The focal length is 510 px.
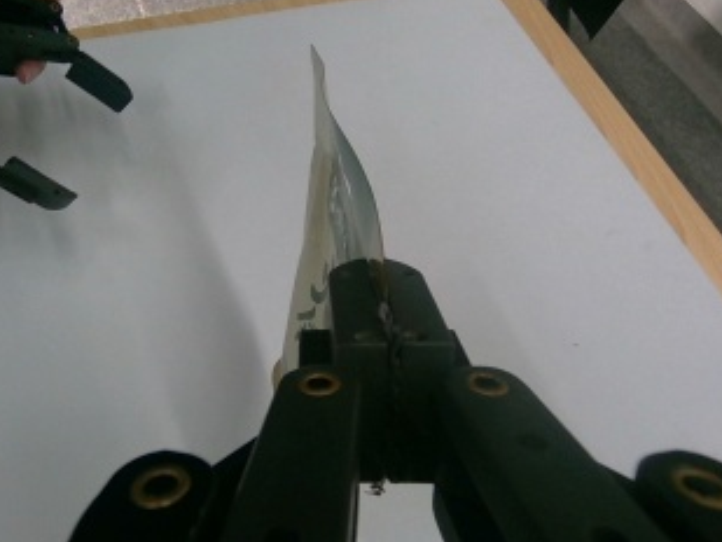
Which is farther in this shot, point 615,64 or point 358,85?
point 615,64

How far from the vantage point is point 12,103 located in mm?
357

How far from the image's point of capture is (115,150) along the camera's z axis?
0.355 meters

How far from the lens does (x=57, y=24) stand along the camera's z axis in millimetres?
305

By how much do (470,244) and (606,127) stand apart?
0.208 meters

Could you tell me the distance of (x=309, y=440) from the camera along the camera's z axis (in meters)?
0.061

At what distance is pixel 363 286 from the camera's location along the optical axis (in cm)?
10.6

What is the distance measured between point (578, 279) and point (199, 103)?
12.28 inches

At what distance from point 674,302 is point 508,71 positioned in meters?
0.234

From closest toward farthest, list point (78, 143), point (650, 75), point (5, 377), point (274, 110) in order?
point (5, 377), point (78, 143), point (274, 110), point (650, 75)

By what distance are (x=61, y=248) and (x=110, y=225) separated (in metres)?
0.034

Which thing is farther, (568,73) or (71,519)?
(568,73)

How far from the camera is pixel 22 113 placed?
35.5 cm

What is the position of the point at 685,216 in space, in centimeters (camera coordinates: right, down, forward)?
(27.2, -4.6, 44.3)

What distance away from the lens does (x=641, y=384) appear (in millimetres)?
347

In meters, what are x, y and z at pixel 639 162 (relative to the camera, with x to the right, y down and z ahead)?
(0.244, -0.096, 0.462)

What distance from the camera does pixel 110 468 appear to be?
0.270 meters

